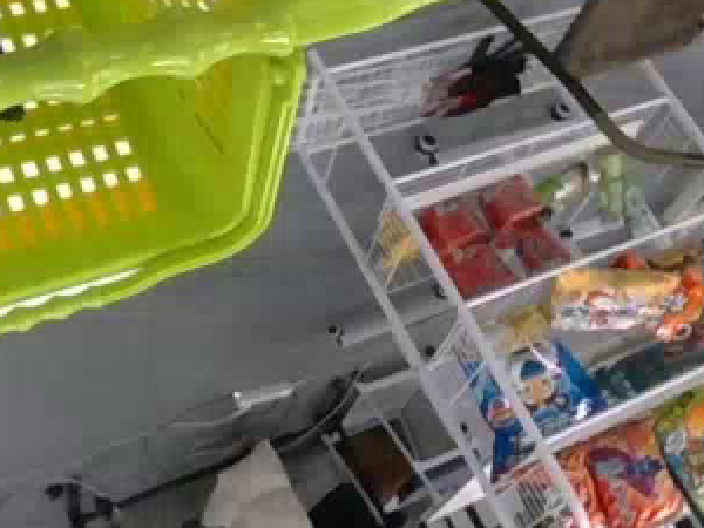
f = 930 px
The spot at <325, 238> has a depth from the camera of 2.73 m.
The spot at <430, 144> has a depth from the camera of 2.37 m.
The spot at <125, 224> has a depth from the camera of 0.47 m.
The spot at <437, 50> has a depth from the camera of 1.96 m.
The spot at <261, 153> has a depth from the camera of 0.43 m.
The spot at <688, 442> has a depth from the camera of 1.79 m.
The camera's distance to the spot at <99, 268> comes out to 0.45 m.
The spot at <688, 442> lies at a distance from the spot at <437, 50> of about 0.94 m.
